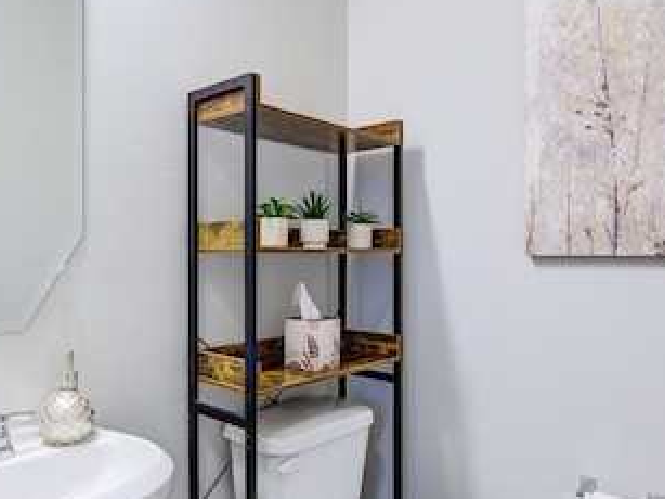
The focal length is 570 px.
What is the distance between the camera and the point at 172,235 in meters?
1.38

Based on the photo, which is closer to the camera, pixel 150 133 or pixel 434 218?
pixel 150 133

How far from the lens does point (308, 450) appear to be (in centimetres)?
144

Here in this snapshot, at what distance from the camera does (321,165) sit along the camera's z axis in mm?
1842

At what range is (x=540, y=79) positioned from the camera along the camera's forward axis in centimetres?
153

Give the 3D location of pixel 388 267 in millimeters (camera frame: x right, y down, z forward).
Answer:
(166, 60, 1822)

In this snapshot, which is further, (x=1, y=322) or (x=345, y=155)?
(x=345, y=155)

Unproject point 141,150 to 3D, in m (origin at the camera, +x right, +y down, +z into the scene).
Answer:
(-0.46, -0.23, 1.32)

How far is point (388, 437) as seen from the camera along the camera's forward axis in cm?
180

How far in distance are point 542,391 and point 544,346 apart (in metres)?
0.12

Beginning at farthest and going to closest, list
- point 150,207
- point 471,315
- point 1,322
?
point 471,315 → point 150,207 → point 1,322

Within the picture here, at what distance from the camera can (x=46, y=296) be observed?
1.14 metres

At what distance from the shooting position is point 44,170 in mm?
1148

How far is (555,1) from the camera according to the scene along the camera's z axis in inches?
59.5

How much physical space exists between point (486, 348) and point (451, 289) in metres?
0.19

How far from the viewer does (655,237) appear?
1.38 metres

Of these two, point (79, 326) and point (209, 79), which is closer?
point (79, 326)

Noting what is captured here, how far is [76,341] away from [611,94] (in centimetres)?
136

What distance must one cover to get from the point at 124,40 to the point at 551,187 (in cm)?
111

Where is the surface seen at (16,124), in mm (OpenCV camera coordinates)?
(-650, -254, 1115)

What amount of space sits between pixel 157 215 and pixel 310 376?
0.54m

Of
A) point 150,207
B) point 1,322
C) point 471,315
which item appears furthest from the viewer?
point 471,315

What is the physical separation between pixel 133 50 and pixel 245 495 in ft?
3.58
